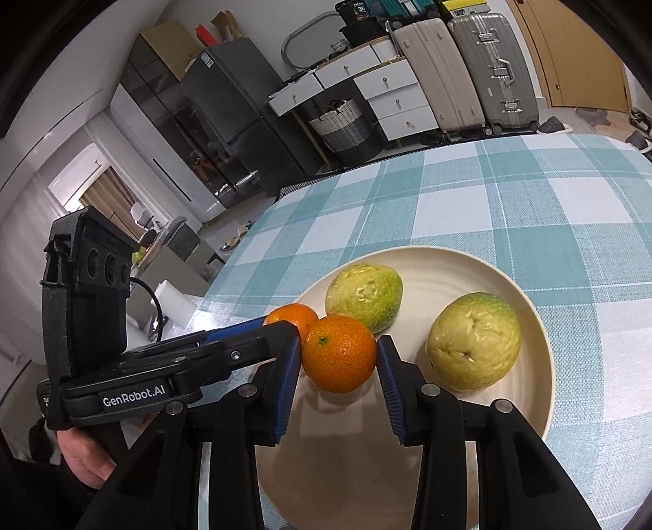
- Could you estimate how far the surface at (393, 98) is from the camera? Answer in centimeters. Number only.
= 113.3
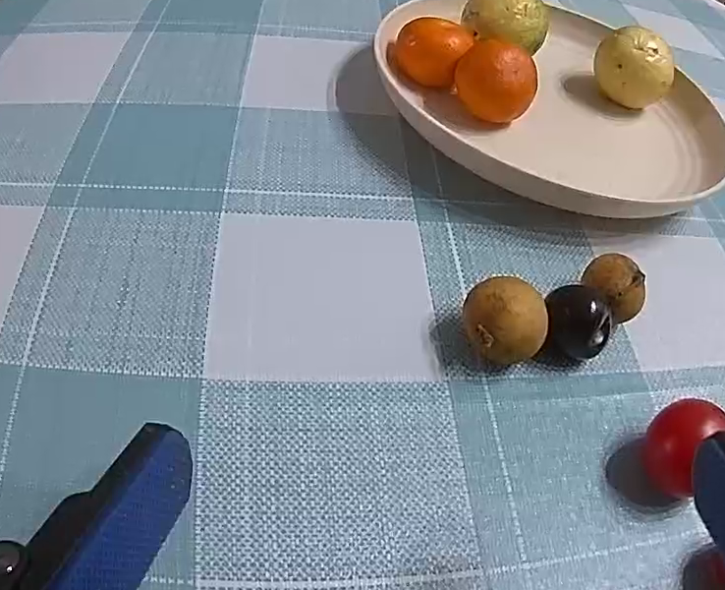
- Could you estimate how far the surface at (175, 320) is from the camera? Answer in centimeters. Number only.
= 20.0
